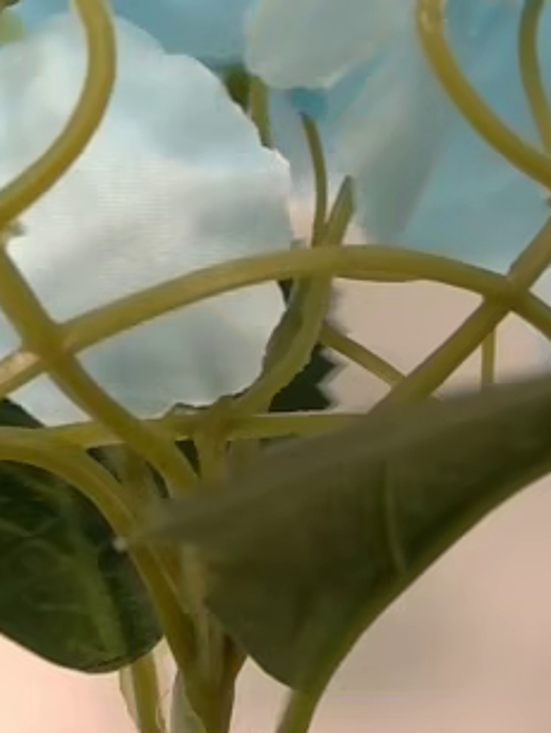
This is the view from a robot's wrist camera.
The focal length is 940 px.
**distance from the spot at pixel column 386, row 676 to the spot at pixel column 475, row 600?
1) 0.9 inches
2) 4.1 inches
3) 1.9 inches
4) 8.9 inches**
1

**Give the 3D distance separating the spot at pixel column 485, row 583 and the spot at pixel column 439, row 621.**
0.4 inches

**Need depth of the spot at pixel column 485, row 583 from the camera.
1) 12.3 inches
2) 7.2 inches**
2

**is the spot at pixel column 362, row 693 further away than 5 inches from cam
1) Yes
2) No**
1

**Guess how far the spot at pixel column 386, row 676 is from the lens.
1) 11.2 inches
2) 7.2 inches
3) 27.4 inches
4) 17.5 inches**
2

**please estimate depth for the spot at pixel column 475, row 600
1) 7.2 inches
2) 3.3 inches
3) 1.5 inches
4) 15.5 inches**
1

